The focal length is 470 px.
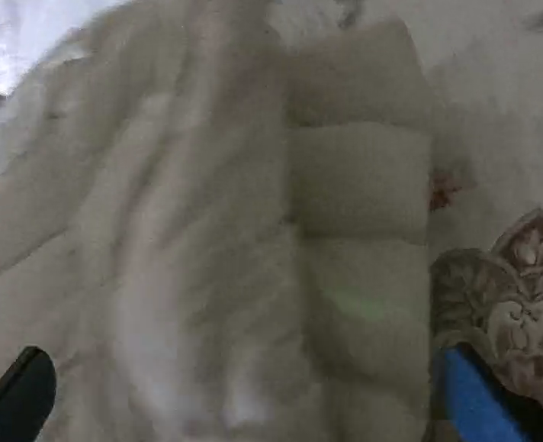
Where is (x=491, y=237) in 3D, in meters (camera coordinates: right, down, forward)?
(0.082, 0.006, 0.162)

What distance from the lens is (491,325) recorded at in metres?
0.148

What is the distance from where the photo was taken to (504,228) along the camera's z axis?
160 millimetres

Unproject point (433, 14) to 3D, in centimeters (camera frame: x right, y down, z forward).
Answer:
(9.1, -11.4, 23.0)

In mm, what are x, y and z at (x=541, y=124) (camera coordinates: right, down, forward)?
(109, -39, 164)

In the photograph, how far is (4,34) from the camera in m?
0.354

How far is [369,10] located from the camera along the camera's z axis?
26.8 cm

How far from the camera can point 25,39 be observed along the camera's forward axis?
1.154 feet

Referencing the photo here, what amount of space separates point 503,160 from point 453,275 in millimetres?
51

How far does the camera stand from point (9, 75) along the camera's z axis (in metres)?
0.387

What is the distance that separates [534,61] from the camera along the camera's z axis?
0.579 ft

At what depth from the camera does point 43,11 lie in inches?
13.08

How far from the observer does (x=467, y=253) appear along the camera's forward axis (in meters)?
0.166
